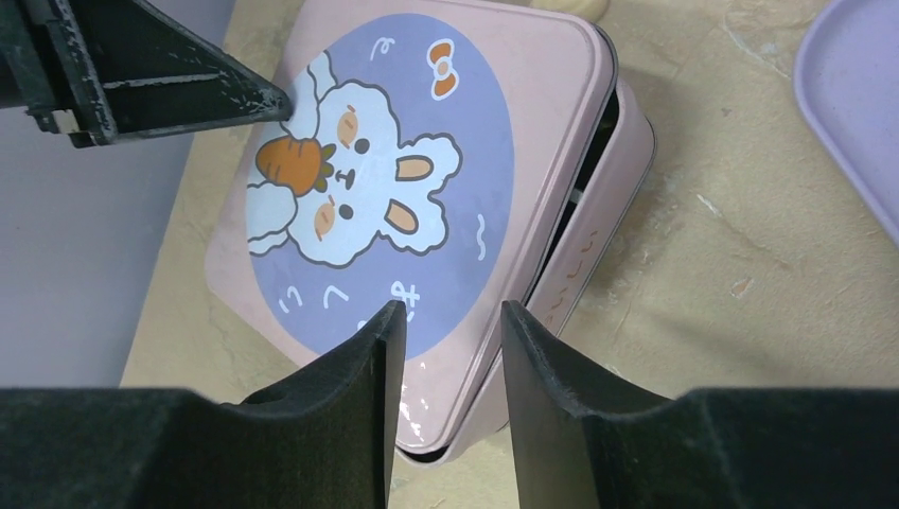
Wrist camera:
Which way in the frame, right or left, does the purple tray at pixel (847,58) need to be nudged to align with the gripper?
left
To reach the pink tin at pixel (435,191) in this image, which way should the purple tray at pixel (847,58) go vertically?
down
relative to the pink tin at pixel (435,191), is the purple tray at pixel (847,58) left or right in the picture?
right
